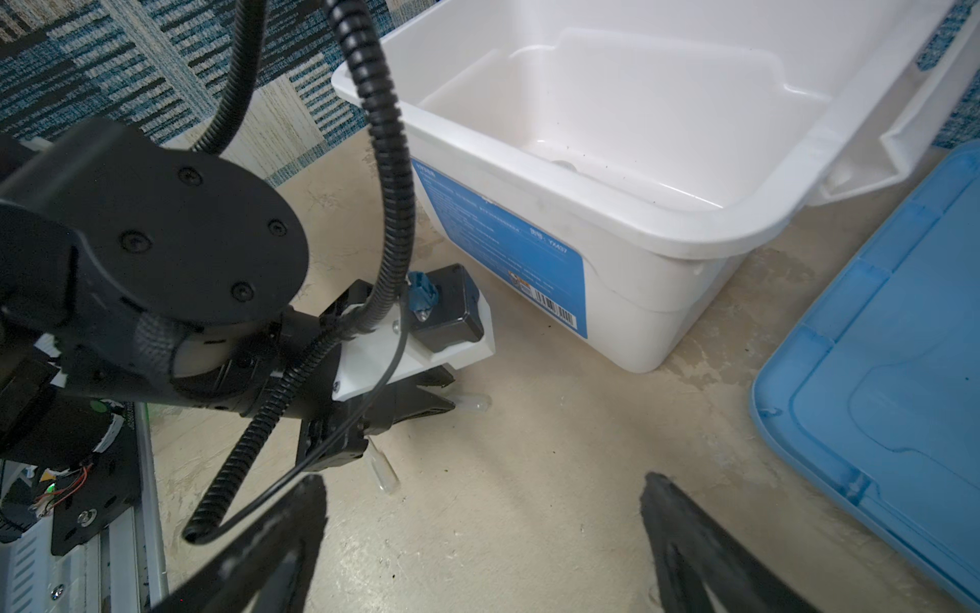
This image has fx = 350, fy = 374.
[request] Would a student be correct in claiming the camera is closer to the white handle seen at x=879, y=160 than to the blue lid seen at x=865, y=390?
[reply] yes
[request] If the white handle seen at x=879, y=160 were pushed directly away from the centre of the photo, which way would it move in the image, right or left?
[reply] right
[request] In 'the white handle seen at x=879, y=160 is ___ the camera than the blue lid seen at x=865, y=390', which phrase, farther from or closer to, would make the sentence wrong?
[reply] farther from
